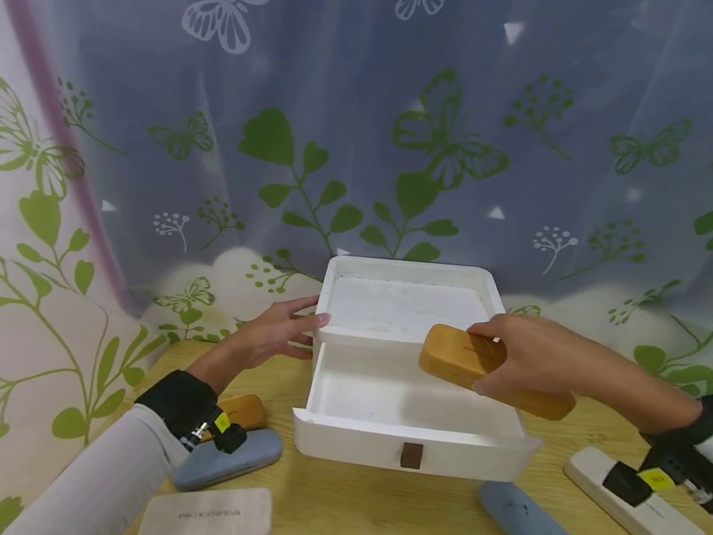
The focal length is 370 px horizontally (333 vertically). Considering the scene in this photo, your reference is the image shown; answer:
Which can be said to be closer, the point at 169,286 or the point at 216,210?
the point at 216,210

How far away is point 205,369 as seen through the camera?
0.392 meters

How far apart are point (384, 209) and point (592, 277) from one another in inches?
13.38

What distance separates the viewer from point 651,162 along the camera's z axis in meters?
0.486

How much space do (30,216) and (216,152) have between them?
10.05 inches

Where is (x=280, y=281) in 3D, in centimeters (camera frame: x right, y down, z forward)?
(-14.0, 2.9, 68.1)

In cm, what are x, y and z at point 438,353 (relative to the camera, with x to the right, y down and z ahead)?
(9.0, 10.5, 41.7)

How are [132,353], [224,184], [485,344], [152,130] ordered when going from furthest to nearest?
[132,353], [224,184], [152,130], [485,344]

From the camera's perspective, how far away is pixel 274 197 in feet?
1.849

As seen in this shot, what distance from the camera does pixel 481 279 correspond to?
64.4cm

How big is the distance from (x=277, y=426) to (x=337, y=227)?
37.8cm

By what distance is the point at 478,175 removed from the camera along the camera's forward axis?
1.770ft

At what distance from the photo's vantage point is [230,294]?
709 millimetres

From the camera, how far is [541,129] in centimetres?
48.6

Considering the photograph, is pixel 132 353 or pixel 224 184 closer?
pixel 224 184

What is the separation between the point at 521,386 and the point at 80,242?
2.066 ft

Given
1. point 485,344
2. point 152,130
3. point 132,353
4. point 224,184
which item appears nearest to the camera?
point 485,344

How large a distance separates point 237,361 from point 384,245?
1.037 feet

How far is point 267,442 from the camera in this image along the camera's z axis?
1.880 ft

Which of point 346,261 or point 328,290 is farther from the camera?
point 346,261

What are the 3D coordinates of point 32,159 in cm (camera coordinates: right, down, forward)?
(-42.0, -15.6, 46.3)

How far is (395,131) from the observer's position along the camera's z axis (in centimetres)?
51.5

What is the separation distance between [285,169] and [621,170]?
0.437 meters
